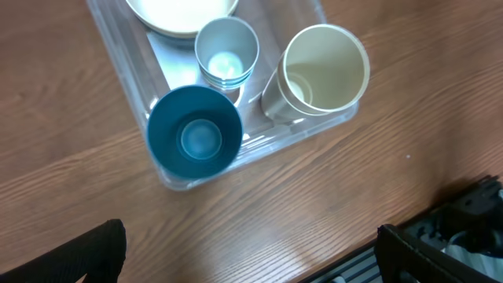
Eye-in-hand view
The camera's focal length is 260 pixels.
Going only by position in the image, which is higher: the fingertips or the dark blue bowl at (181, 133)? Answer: The dark blue bowl at (181, 133)
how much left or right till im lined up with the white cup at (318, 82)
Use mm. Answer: 93 millimeters to the right
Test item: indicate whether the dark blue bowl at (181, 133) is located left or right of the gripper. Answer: Left
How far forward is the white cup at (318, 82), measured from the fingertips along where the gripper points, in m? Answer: 0.29 meters
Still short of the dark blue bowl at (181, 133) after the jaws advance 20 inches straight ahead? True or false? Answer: False
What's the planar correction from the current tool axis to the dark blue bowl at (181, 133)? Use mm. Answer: 92 millimeters to the left, 62 millimeters down
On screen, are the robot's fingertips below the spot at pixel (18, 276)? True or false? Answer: False
